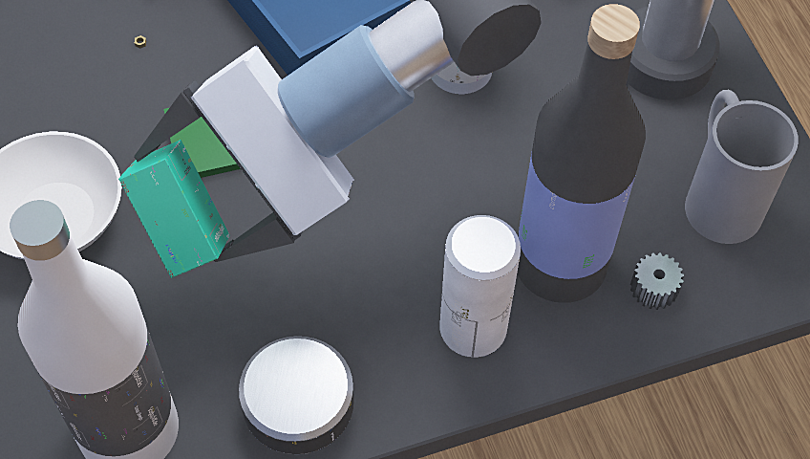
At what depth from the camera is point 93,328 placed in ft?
2.636

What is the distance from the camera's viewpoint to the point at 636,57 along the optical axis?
3.732ft

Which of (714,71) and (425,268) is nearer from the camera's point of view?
(425,268)

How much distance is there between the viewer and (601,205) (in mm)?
929

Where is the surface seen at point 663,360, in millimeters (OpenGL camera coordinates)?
(202, -103, -1029)

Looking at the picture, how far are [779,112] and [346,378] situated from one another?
1.285ft

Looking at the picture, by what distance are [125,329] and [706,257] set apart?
1.619 ft

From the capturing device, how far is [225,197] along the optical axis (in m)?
1.102

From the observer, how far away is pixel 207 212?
96.8 centimetres

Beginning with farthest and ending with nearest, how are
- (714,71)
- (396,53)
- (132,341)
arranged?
(714,71) → (396,53) → (132,341)

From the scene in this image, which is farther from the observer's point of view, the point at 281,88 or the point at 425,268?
the point at 425,268

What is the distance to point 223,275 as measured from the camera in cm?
106.3

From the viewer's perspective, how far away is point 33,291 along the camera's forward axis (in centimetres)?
79.2

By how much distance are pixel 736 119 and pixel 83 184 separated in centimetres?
53.7

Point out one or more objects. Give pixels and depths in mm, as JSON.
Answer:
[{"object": "can", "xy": [479, 285], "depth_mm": 923}, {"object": "mug", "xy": [730, 185], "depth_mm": 1015}]

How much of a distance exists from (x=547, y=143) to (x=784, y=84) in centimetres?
140.1

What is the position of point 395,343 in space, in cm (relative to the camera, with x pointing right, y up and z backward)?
(-0.7, -9.0, -103.4)

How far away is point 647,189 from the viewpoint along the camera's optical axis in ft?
3.641
